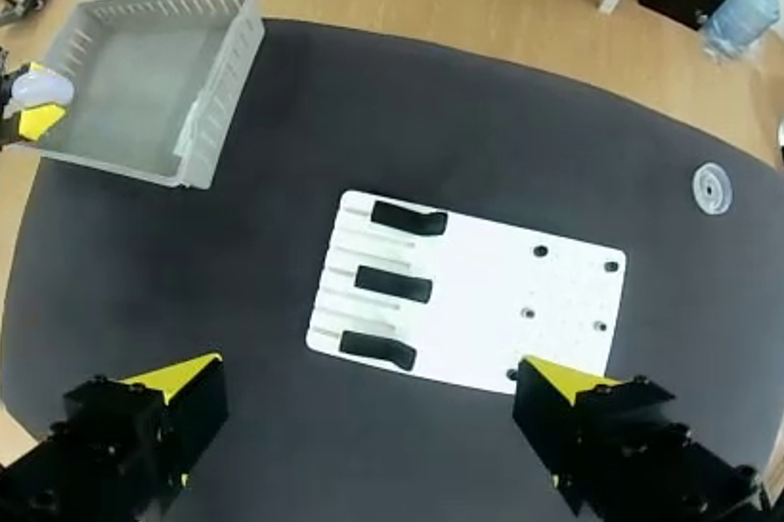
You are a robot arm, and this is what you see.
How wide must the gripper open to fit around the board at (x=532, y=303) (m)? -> That'd be about 0.16 m.
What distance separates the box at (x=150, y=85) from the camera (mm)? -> The depth is 454 mm.
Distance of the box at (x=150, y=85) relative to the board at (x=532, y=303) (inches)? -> About 21 in apart.
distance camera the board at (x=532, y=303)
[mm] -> 363 mm or so.
